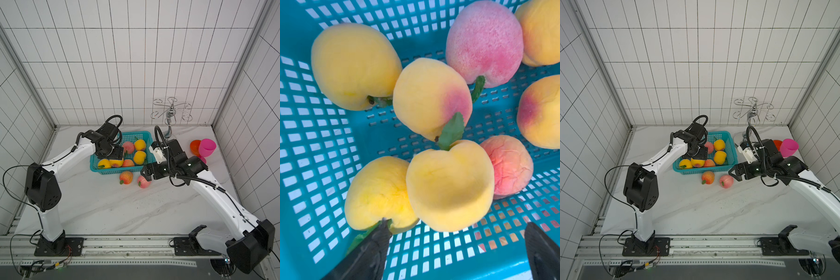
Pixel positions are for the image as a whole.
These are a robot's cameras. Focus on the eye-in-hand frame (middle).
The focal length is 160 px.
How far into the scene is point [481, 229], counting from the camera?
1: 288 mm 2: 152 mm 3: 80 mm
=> 2
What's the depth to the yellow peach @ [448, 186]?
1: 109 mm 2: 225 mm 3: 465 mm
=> 1
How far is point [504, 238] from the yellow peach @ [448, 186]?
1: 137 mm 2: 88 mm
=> 2
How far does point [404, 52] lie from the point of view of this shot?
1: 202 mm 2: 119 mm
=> 1
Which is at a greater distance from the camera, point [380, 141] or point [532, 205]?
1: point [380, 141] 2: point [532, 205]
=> 1
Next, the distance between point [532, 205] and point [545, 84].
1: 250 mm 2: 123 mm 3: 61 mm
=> 2
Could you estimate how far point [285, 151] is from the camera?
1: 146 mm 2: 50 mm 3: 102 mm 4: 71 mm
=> 1
